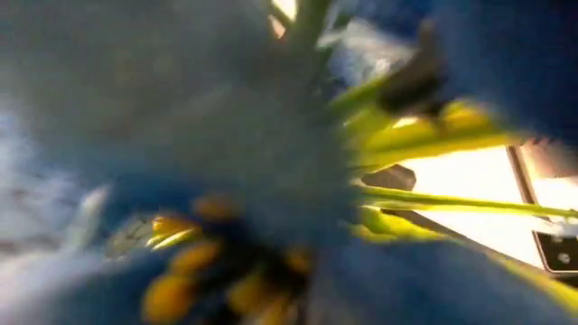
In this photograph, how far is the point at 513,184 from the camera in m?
0.33

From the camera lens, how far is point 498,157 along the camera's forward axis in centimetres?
33.9

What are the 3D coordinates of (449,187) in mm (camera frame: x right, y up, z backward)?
(178, -25, -330)

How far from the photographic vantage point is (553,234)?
0.925 ft

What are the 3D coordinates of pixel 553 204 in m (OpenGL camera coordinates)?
(0.287, -0.043, -0.318)

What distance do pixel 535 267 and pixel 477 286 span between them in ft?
1.08

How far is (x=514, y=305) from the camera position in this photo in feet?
0.16

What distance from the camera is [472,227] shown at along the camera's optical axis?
0.32m

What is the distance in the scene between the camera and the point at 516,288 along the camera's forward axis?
49mm

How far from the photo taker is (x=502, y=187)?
0.33 meters

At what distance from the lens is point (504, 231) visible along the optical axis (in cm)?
31.2

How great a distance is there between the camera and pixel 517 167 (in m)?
0.33

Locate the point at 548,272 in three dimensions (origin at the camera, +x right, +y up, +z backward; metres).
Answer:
(0.255, -0.106, -0.288)
